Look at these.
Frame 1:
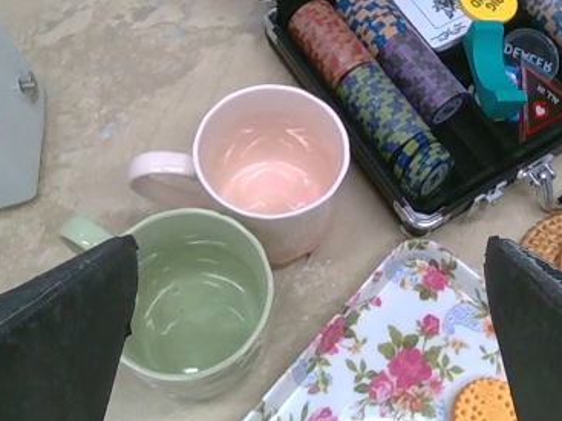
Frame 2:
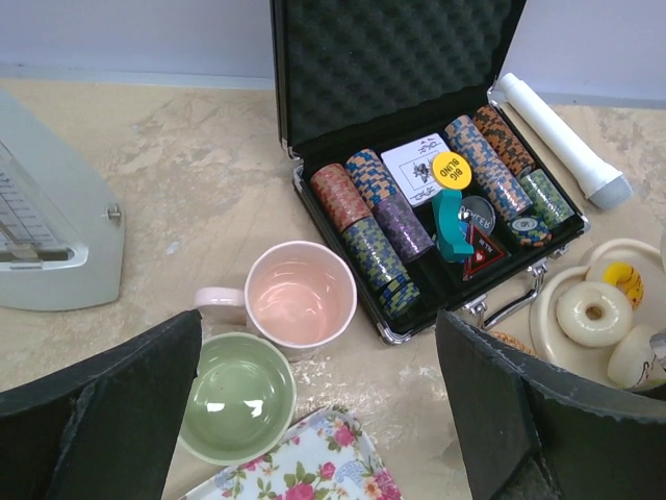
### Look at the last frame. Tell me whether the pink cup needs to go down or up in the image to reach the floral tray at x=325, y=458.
down

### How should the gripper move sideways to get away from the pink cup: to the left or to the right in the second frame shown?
right

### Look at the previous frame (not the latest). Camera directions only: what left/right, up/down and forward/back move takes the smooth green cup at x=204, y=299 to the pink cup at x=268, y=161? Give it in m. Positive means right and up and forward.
[0.034, 0.084, 0.047]

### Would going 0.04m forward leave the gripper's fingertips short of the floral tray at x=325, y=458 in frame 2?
No

